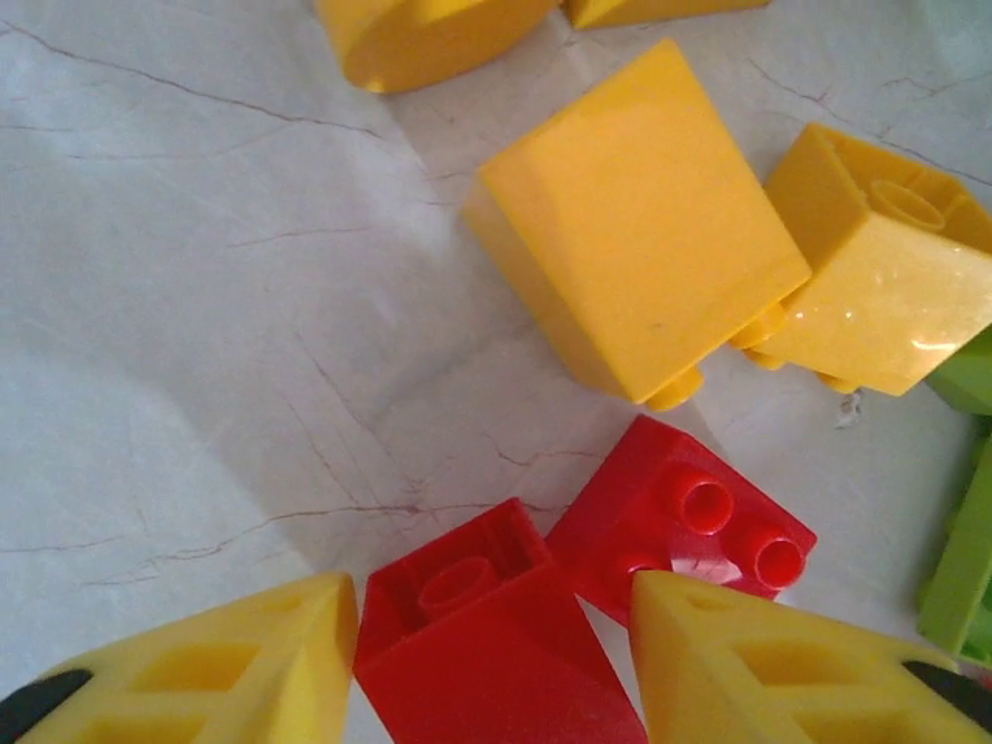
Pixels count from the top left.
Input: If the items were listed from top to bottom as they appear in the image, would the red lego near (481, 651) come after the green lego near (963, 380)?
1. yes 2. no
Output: 1
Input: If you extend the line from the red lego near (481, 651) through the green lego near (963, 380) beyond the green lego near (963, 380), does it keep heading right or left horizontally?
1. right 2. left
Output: 1
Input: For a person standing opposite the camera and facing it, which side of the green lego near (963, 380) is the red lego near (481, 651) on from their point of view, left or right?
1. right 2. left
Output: 1
